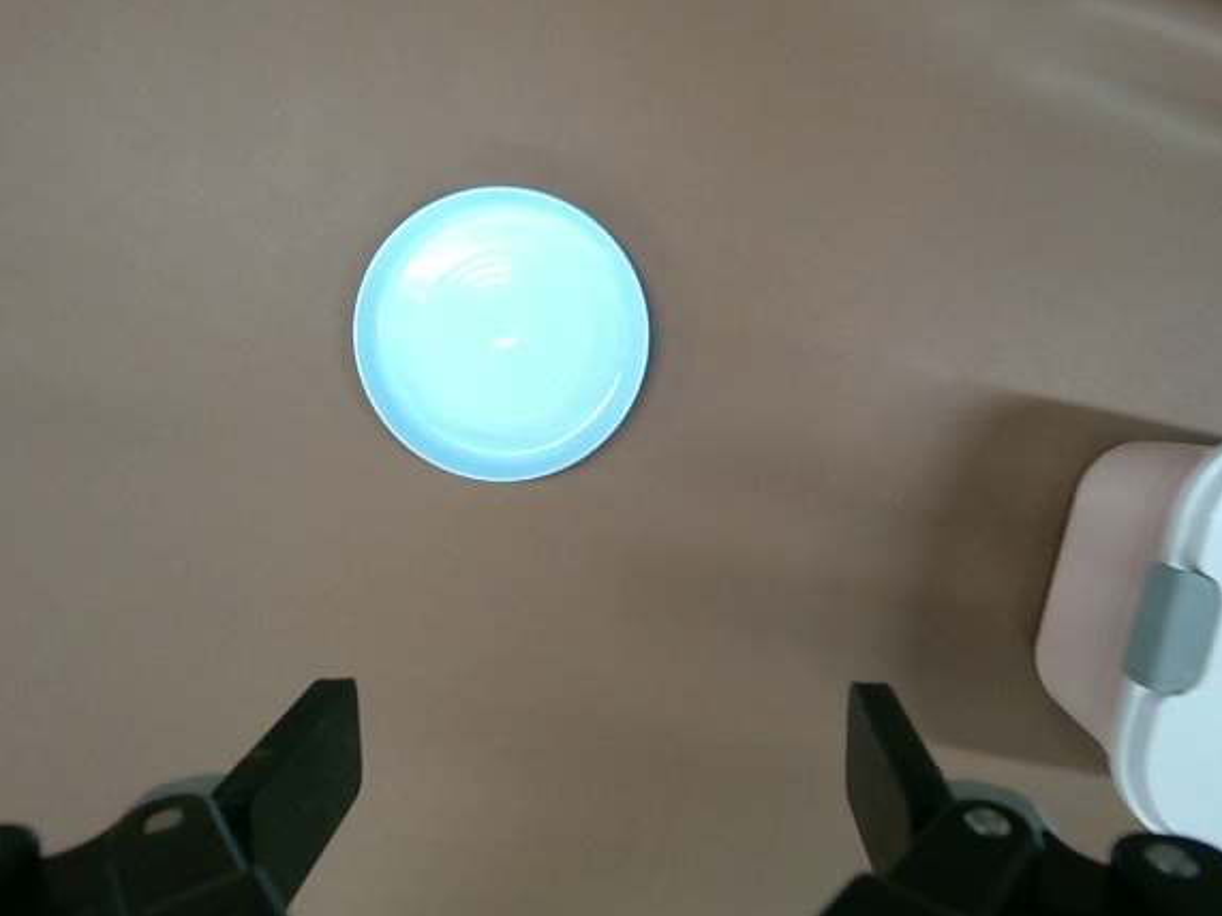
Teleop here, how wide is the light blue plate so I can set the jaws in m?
0.19 m
